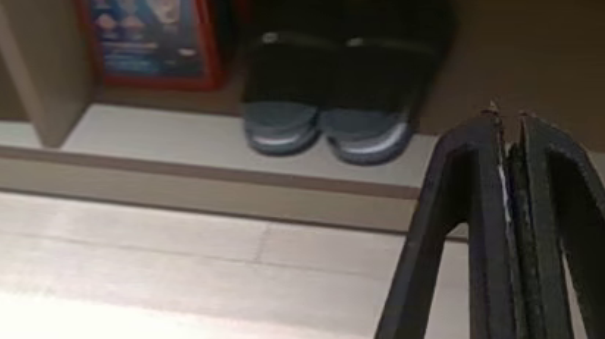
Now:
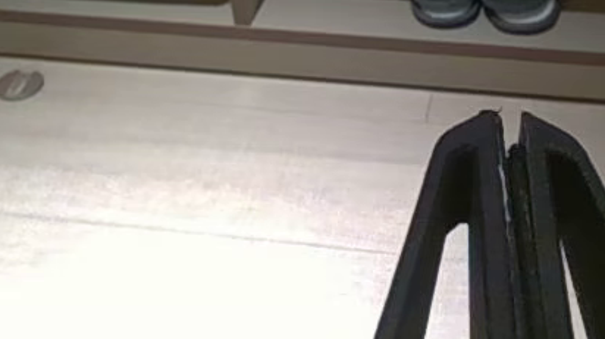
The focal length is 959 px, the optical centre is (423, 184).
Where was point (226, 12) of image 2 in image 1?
[32, 133]
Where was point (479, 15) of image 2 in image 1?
[317, 141]
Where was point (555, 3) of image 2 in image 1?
[406, 127]
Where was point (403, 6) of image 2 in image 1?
[235, 127]
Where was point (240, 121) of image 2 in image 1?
[46, 257]
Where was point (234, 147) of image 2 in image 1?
[33, 291]
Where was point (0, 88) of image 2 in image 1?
out of view
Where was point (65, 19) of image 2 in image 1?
out of view
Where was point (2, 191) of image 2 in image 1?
out of view
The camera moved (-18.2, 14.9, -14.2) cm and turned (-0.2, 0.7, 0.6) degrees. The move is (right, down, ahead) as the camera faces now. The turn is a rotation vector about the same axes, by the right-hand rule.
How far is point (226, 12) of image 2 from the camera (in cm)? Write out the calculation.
Match in image 1: (32, 133)
Lens distortion: small
With the camera's turn undone = (32, 133) rotated by (0.2, -0.7, -0.6) degrees = (18, 134)
Disparity in x = 18 - 226 = -208 px
Pixels from centre = 18 - 423 = -405 px
Depth = (focal length * move right - pixels from centre * move ahead) / disparity = (959 * (-18.2) - (-405) * (-14.2)) / (-208) = (-17453.8 - 5751) / (-208) = -23204.8 / (-208) = 111.6 cm
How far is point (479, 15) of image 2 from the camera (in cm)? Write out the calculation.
Match in image 1: (317, 141)
Lens distortion: small
With the camera's turn undone = (317, 141) rotated by (0.2, -0.7, -0.6) degrees = (305, 139)
Disparity in x = 305 - 479 = -174 px
Pixels from centre = 305 - 423 = -118 px
Depth = (focal length * move right - pixels from centre * move ahead) / disparity = (959 * (-18.2) - (-118) * (-14.2)) / (-174) = (-17453.8 - 1675.6) / (-174) = -19129.4 / (-174) = 109.9 cm
